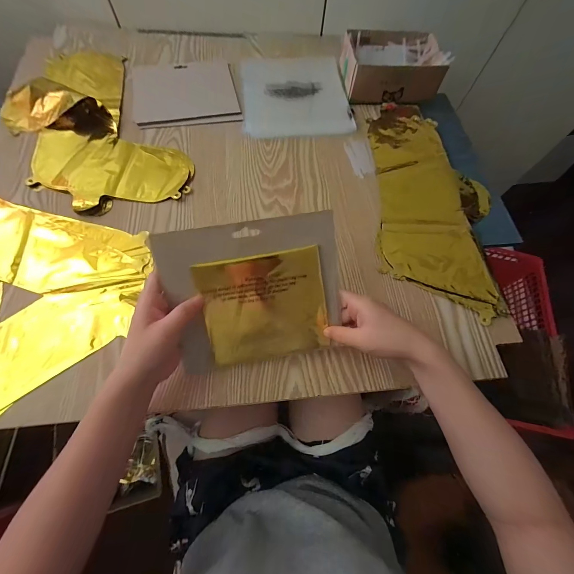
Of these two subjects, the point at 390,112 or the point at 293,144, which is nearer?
the point at 293,144

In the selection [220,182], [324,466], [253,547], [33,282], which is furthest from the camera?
[220,182]

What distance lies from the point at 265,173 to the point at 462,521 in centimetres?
73.2

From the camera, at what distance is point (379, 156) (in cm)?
51.8

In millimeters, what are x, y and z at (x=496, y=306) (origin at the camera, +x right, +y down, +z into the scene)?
(301, 29, 400)

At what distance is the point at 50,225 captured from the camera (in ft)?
1.379

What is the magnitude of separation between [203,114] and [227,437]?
59.5cm

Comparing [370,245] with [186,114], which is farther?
[186,114]

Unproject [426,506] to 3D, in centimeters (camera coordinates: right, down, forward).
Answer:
(28.3, 44.5, 56.3)

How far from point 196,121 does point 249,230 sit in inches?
14.94

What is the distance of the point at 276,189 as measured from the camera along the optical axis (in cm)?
47.8

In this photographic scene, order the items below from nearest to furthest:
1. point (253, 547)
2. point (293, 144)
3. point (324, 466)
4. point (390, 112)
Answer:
point (253, 547) < point (324, 466) < point (293, 144) < point (390, 112)

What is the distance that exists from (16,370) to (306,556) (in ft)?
1.279

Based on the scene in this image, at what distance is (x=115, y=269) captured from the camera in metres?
0.403

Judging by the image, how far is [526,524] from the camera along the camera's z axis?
25.5cm

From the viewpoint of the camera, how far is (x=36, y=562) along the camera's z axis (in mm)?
226

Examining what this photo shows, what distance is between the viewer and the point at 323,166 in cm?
50.3

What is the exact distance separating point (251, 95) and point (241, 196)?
10.21 inches

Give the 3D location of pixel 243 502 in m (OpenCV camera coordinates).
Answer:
(-0.059, 0.297, 0.382)

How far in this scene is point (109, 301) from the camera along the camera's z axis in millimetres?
393

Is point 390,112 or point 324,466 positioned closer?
point 324,466

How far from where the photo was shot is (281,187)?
480mm

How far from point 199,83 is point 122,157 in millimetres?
237
